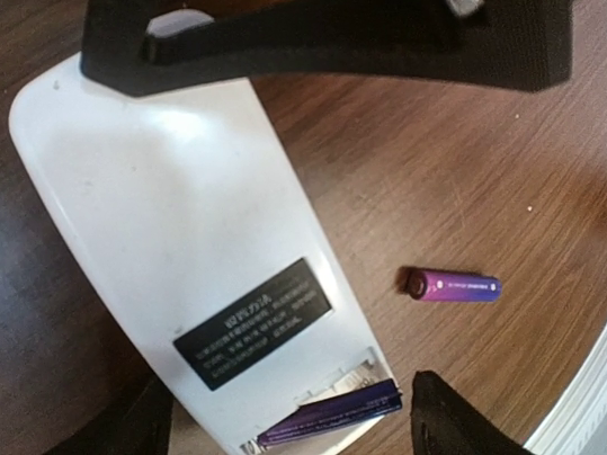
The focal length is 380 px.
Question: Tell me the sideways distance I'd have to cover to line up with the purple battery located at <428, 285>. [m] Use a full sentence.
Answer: With respect to the gripper tips, the lateral displacement of the purple battery located at <428, 285> is 0.045 meters right.

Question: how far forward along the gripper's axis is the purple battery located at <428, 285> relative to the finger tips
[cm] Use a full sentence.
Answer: For the fingertips to be even with the purple battery located at <428, 285>, the arm must advance 3.1 centimeters.

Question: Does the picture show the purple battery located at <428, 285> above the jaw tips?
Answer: Yes.

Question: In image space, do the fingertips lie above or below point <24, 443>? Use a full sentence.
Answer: In the photo, the fingertips are above point <24, 443>.

